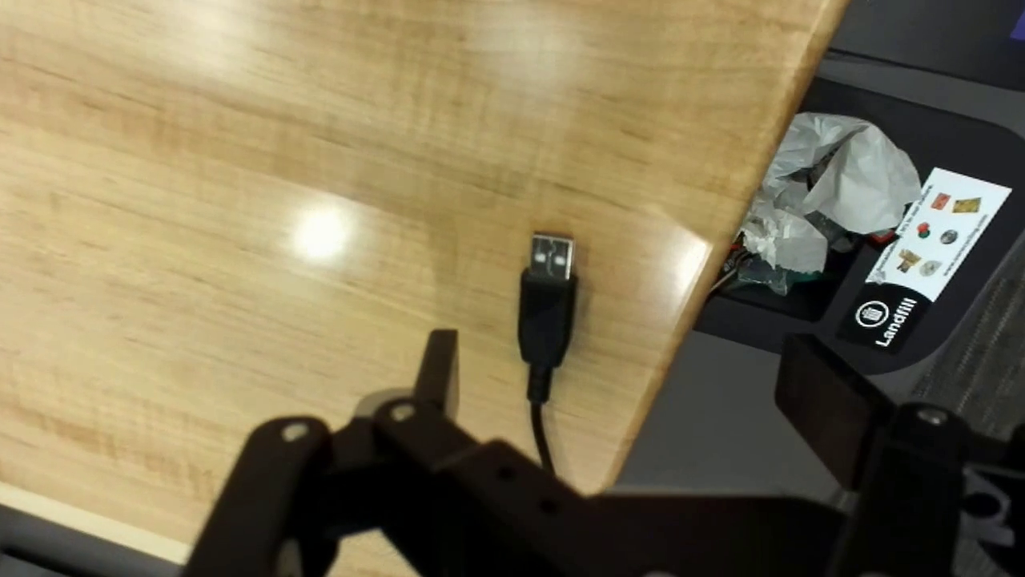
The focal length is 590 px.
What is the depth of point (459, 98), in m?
0.16
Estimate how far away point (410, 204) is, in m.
0.18
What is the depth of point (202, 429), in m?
0.24
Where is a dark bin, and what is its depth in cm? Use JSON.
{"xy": [953, 152], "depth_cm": 56.8}
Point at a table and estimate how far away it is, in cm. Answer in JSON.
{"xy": [161, 361], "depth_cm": 22.3}
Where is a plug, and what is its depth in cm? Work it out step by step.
Location: (552, 260)
Edge pixels: (519, 317), (572, 320)
Apparent size = sqrt((572 - 519)^2 + (320 - 317)^2) = 53 px
Physical size: about 1.6 cm
Depth = focal length * physical size / apparent size = 590 * 1.6 / 53 = 17.8 cm
